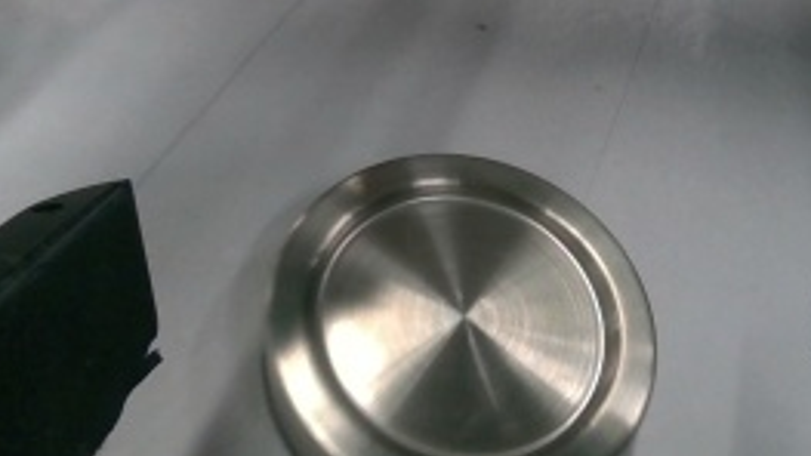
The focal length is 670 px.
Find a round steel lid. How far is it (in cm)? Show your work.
Location: (461, 343)
Opposite edges: (269, 346), (652, 346)
Span in the image = 652 - 269 = 383 px
True span ≈ 6.8 cm
Depth = focal length · true span / span in the image = 670 · 6.8 / 383 = 11.9 cm
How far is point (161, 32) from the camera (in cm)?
16.8
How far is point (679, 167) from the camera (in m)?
0.175
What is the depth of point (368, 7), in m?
0.186
